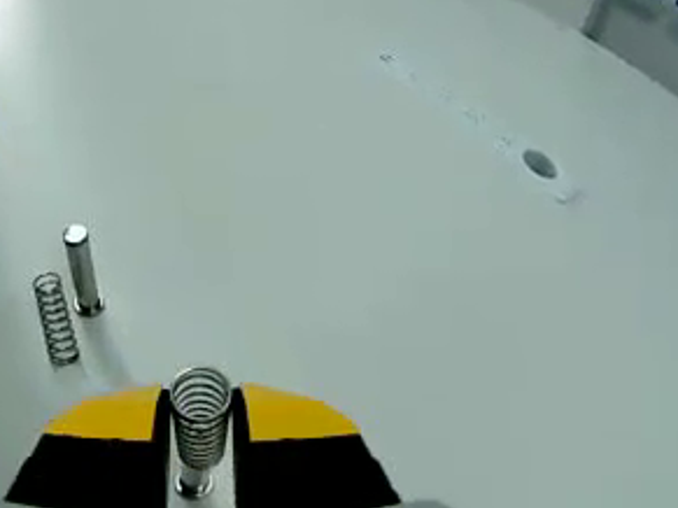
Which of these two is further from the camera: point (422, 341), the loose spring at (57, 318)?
point (422, 341)
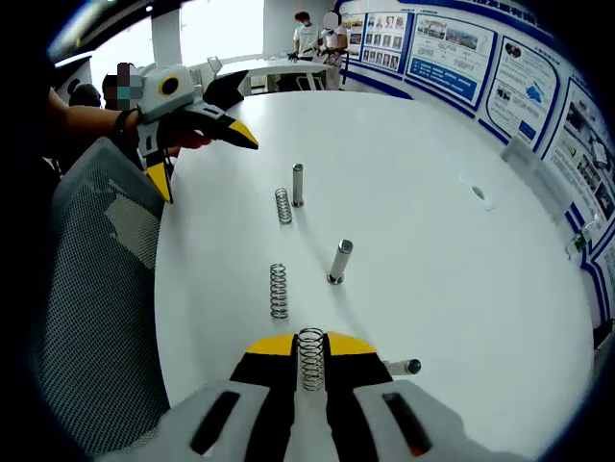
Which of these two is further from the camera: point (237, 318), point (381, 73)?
point (381, 73)
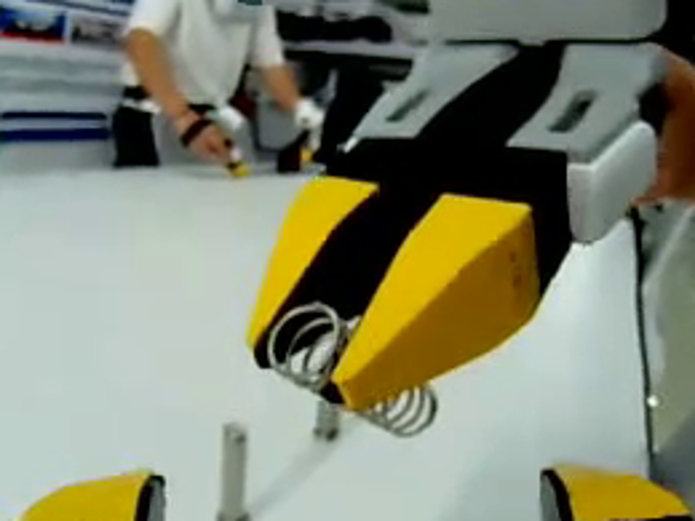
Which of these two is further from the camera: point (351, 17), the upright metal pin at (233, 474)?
point (351, 17)
